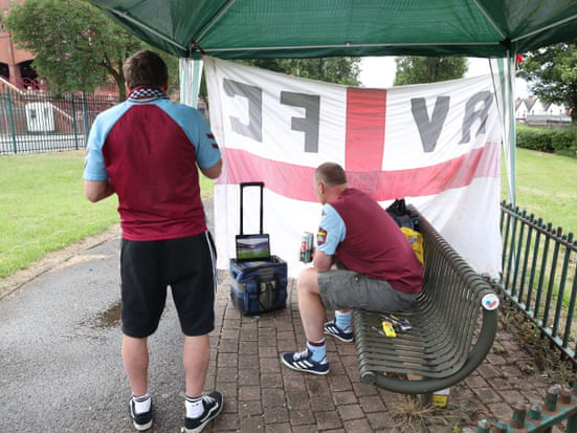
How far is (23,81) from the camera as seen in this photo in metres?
33.4

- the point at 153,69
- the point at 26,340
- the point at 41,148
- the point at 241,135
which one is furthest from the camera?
the point at 41,148

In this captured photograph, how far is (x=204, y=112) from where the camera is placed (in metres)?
30.4

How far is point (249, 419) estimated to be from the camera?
8.47ft

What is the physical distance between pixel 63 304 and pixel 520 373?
4.09 meters

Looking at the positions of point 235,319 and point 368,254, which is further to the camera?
point 235,319

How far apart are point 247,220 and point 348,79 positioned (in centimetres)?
2012

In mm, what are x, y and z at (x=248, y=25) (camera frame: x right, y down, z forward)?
(-352, -1686, 3783)

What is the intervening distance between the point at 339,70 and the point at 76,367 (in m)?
22.1

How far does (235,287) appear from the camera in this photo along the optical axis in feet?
13.0

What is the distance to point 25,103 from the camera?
57.4ft

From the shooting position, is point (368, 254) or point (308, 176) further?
point (308, 176)

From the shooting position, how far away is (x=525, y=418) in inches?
53.5

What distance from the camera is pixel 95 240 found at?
627 centimetres

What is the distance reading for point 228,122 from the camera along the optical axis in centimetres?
426

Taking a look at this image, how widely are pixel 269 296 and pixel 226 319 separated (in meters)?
0.44

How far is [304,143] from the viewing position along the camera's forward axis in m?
4.40

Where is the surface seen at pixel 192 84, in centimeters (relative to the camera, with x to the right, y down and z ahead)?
(-91, -124, 402)

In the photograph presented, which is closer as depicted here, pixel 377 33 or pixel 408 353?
pixel 408 353

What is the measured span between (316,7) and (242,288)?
246 centimetres

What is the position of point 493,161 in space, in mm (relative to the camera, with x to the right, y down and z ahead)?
(2123, -564, 4459)

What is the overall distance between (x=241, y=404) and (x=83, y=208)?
21.2 ft

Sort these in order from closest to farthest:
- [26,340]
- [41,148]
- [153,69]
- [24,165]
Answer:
[153,69]
[26,340]
[24,165]
[41,148]
